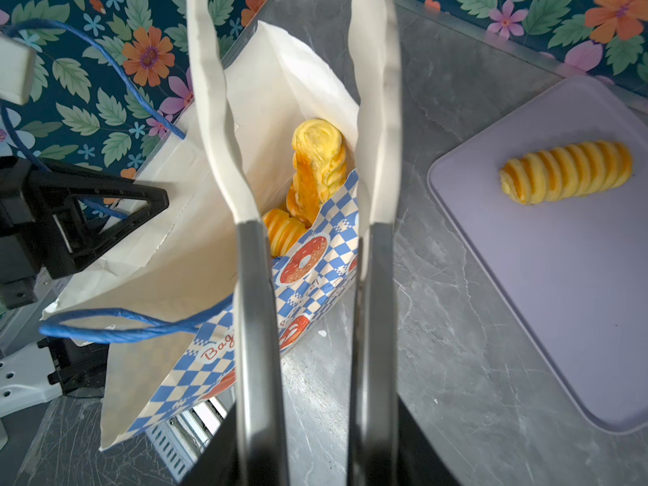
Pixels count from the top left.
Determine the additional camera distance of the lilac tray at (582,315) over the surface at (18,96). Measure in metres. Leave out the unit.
0.210
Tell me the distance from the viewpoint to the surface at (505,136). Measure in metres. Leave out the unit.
0.419
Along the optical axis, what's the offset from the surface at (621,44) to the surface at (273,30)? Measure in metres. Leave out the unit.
-0.168
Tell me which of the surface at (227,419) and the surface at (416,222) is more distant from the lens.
surface at (416,222)
